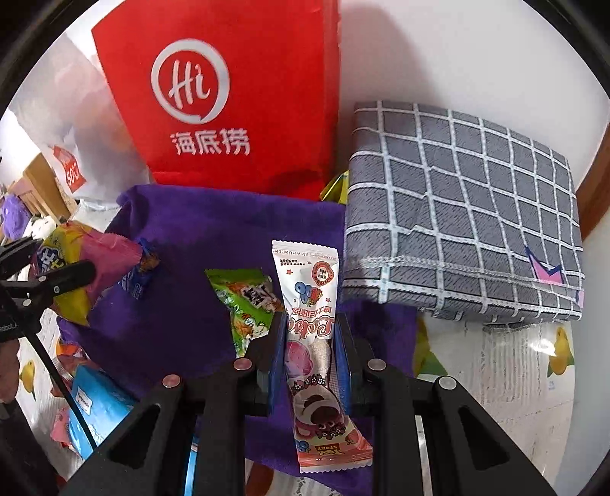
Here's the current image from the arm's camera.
The purple cloth near [183, 229] and the surface at [244, 337] differ in depth, and the closer of them is the surface at [244, 337].
A string stretched from the surface at [178, 135] to the purple cloth near [183, 229] would measure 10.6 cm.
The nearer to the camera, of the surface at [178, 135] and the pink bar near [313, 336], is the pink bar near [313, 336].
